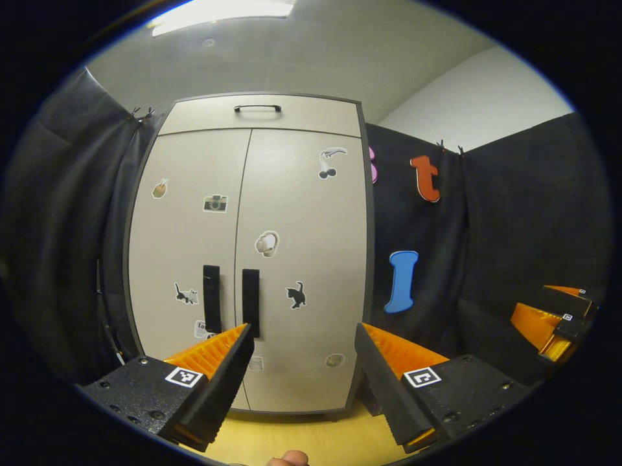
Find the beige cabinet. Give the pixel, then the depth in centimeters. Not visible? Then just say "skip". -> (253, 259), 35cm
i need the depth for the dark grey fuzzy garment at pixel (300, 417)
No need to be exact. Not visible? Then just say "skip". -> skip
